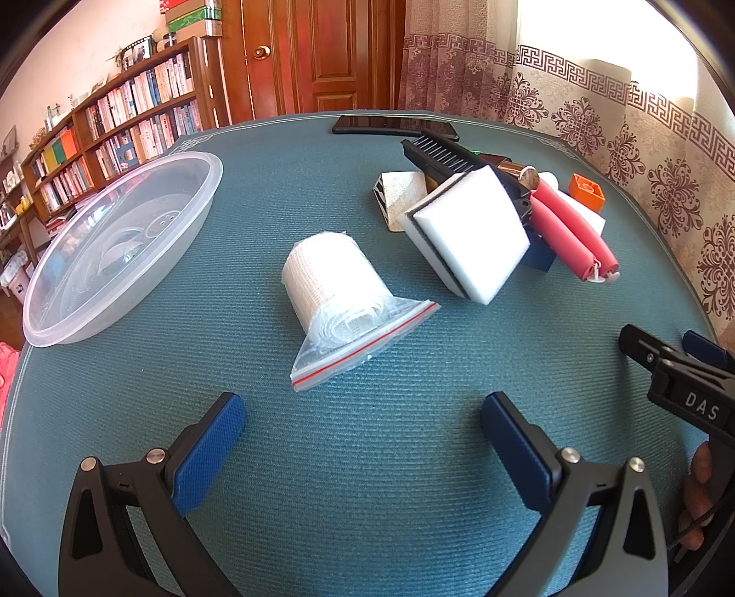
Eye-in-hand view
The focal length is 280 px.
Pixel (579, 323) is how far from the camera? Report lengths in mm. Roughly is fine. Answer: 129
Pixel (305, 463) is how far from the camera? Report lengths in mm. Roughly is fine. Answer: 94
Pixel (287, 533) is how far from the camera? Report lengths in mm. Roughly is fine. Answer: 77
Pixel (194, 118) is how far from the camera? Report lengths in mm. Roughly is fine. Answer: 823
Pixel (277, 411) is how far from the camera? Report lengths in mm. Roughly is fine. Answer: 107
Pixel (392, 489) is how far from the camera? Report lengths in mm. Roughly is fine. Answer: 89
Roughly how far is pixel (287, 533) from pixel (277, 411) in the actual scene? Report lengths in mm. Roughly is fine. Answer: 51
